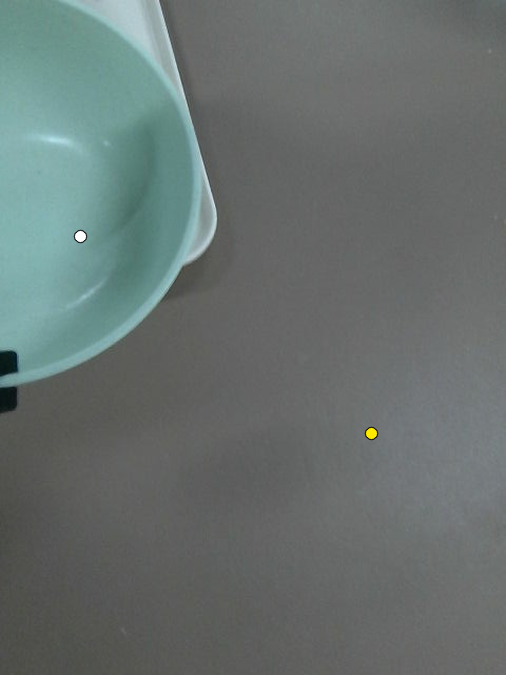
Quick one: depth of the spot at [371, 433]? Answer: 31 centimeters.
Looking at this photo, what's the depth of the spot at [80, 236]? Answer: Depth: 20 centimeters.
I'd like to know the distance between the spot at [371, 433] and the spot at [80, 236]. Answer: Estimated: 21 centimeters.
